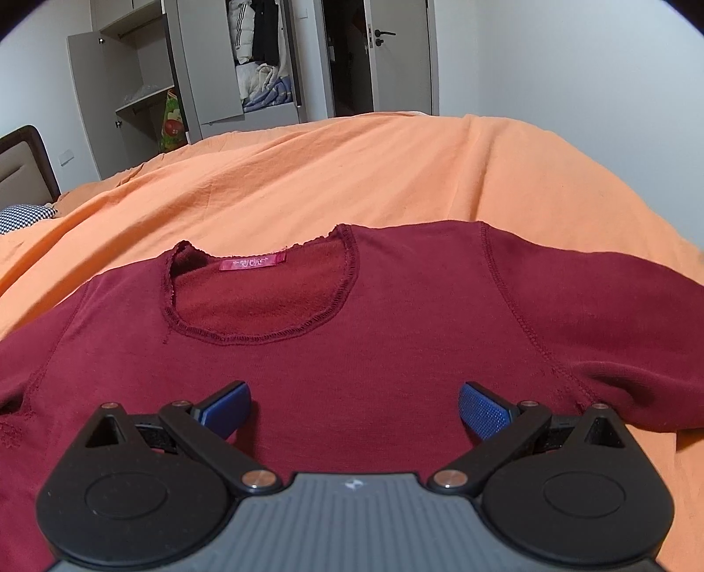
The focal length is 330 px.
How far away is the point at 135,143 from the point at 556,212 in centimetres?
329.2

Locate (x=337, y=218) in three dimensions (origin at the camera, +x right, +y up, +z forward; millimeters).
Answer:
(-15, 78, 293)

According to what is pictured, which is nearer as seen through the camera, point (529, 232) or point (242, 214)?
point (529, 232)

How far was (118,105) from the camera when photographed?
1937 mm

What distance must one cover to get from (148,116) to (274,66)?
1425mm

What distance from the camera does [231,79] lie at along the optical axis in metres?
1.978

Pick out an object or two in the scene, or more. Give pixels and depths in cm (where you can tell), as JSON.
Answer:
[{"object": "doorway", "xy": [347, 57], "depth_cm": 286.7}, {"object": "headboard", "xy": [26, 162]}, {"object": "open wardrobe", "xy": [185, 66], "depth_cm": 176.6}, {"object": "orange bedspread", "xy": [307, 175], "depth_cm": 37.9}]

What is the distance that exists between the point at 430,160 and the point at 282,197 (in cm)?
18.0

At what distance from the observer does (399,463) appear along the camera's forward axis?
12.7cm

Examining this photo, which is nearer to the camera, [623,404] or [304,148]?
[623,404]

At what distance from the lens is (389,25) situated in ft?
4.948

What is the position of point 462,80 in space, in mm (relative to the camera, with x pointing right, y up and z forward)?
(856, 1773, 2072)

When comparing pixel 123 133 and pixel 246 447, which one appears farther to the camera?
pixel 123 133

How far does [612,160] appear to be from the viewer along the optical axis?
1065 mm

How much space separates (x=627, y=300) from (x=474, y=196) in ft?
0.584

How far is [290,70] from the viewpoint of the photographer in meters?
2.003

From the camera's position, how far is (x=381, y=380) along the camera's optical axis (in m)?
0.160

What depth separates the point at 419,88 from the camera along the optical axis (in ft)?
6.694
